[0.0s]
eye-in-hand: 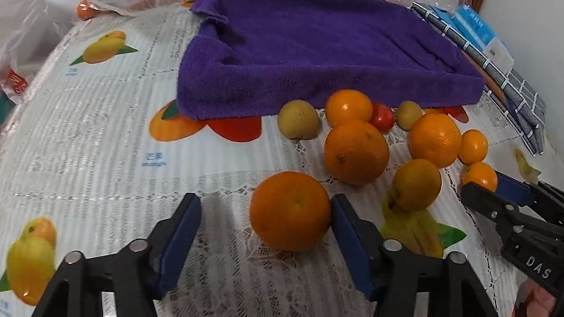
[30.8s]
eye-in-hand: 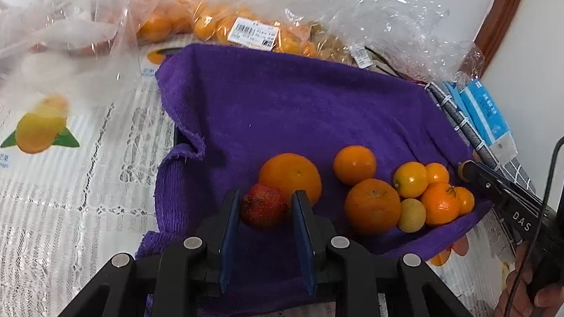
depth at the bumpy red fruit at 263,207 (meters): 0.113
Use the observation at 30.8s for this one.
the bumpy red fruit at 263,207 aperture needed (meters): 0.023
